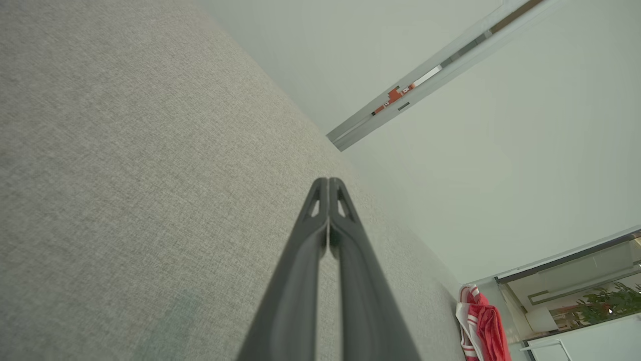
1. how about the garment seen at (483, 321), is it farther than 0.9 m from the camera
nope
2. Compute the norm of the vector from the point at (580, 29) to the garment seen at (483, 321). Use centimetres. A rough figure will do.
Roughly 71 cm in a straight line.
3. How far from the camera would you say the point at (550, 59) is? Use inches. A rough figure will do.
Around 24 in.
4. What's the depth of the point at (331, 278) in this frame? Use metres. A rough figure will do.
I'd say 0.26 m.
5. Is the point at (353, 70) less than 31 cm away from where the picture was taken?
nope
